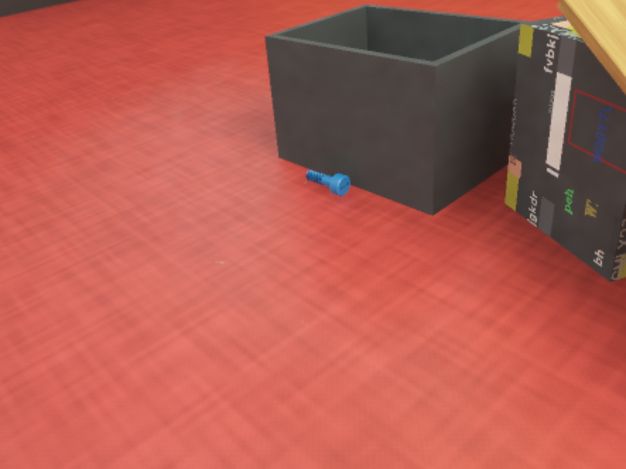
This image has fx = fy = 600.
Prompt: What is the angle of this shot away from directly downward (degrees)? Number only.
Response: 57

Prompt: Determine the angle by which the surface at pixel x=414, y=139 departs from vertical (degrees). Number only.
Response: 0

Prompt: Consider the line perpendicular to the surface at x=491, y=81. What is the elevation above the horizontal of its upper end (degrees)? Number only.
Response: 0

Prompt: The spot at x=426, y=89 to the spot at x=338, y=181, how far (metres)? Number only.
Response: 0.07

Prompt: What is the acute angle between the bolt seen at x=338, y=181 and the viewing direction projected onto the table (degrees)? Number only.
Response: 47

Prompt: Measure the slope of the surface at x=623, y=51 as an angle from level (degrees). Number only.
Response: 30

